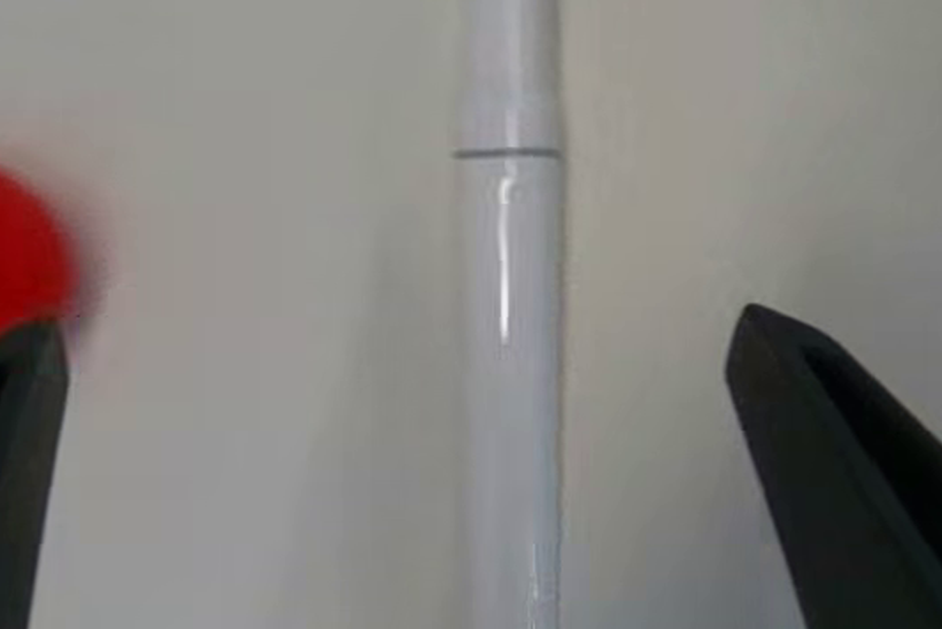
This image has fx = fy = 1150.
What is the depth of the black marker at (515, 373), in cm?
20.2
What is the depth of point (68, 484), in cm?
24.6
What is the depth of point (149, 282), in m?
0.231
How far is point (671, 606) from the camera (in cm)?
19.9
